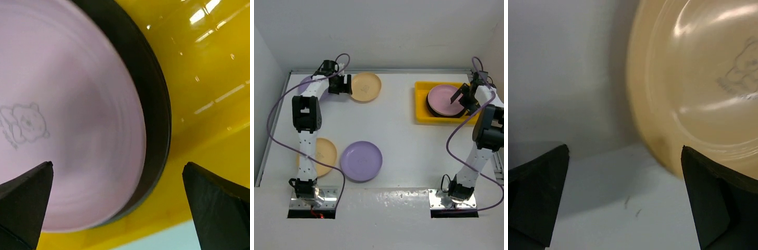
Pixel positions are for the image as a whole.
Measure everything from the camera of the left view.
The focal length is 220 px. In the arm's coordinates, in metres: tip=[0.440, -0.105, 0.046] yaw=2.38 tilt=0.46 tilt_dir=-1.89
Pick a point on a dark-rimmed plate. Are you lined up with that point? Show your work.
Dark-rimmed plate: pixel (158, 115)
Going straight down, the gripper lands at: (131, 130)
Gap right in the picture ≈ 0.024 m
Gap up in the picture ≈ 0.033 m
Picture right, in the arm's axes = (cos(yaw), sin(yaw)) = (cos(2.38), sin(2.38)) = (-0.724, 0.690)
Picture up, in the arm's axes = (-sin(yaw), cos(yaw)) = (-0.690, -0.724)
Move = gap right × picture right + gap up × picture up = 0.024 × (-0.724, 0.690) + 0.033 × (-0.690, -0.724) = (-0.040, -0.007) m
Target = tip + move = (0.440, -0.105) + (-0.040, -0.007) = (0.400, -0.112) m
Length of the move = √((-0.040)² + (-0.007)²) = 0.041 m
Lined up (within 0.02 m)? 0.041 ≥ 0.02, so no
